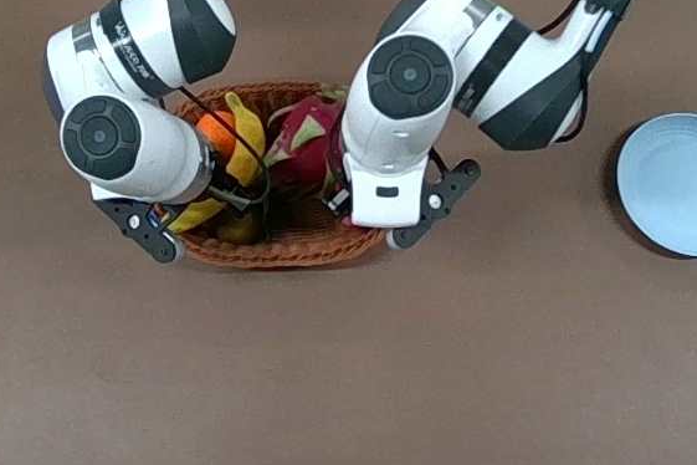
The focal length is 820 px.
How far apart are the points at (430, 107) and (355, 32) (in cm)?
57.7
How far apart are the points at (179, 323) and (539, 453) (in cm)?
47.4
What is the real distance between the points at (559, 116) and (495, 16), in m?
0.101
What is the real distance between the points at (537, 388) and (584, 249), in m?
0.192
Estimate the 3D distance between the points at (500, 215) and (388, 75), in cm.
50.9
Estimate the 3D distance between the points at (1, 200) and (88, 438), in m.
0.340
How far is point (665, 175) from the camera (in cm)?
110.9
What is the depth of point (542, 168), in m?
1.121
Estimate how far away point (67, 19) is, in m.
1.216
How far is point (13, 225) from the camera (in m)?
1.108
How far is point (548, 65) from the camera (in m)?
0.687
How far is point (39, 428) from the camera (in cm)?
101.4
